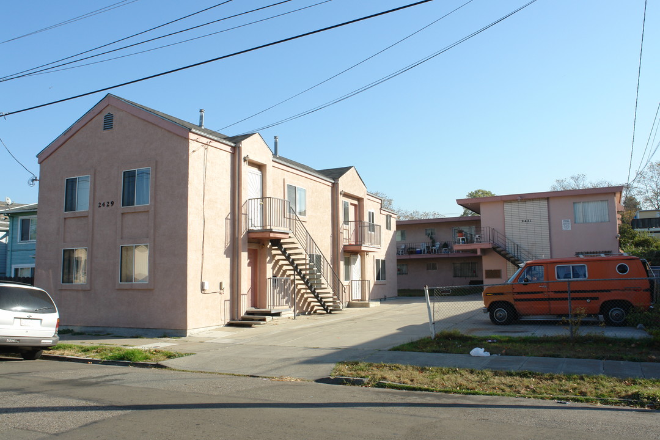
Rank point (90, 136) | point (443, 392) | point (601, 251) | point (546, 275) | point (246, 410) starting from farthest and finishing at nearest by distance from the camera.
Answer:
point (601, 251), point (90, 136), point (546, 275), point (443, 392), point (246, 410)

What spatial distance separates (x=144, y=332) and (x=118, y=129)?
7013 mm

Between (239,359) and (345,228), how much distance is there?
613 inches

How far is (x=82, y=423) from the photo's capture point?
6395mm

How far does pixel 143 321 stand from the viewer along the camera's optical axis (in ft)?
55.6

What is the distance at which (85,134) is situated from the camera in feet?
63.3

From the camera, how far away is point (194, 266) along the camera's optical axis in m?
16.5

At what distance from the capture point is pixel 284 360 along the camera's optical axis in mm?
11477

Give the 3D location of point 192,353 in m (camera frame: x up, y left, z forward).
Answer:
(-3.22, 3.31, 12.88)

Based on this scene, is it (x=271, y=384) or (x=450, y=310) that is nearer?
(x=271, y=384)

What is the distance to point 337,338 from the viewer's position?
1426 cm

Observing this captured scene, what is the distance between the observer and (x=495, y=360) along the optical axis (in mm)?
10438

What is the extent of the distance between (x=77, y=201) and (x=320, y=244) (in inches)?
401

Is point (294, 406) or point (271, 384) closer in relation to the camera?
point (294, 406)

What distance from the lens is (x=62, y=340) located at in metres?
16.0

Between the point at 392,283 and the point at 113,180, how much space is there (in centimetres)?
1941

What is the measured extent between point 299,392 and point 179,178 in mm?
10260

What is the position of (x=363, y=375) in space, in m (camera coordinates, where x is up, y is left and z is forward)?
(-2.79, -0.60, 9.58)

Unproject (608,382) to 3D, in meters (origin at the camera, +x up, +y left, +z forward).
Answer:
(-2.55, -4.38, 8.41)

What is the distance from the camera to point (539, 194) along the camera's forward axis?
3036 cm

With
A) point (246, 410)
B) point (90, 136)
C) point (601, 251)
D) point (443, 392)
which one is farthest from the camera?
point (601, 251)

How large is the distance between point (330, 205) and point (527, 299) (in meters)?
12.0

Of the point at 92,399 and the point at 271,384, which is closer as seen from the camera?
the point at 92,399
